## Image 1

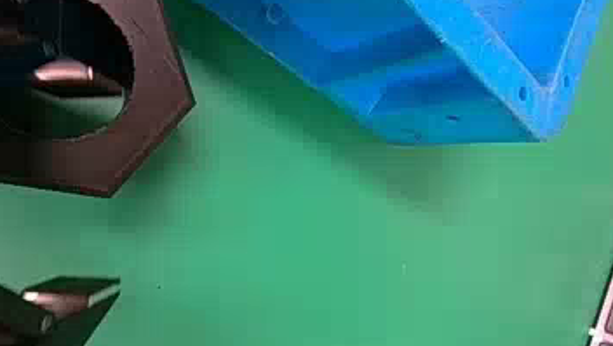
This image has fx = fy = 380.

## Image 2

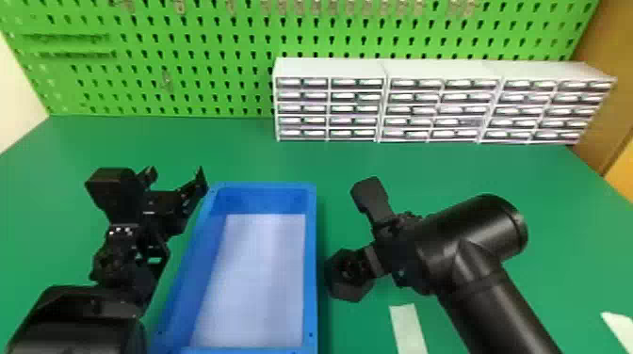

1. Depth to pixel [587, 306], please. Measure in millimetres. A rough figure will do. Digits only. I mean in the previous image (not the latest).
406
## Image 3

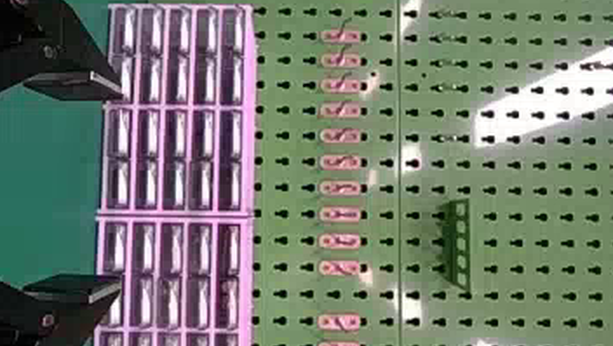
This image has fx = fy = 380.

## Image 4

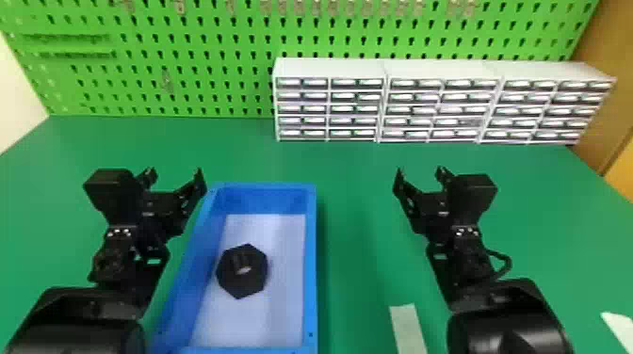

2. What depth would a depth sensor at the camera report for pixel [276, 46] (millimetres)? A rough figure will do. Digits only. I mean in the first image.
198
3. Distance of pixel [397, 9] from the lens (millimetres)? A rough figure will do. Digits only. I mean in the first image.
157
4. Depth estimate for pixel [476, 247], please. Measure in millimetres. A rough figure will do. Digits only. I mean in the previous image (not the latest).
650
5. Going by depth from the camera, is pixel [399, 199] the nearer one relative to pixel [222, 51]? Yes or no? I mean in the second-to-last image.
no
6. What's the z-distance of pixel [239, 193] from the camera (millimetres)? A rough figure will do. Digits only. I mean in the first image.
209
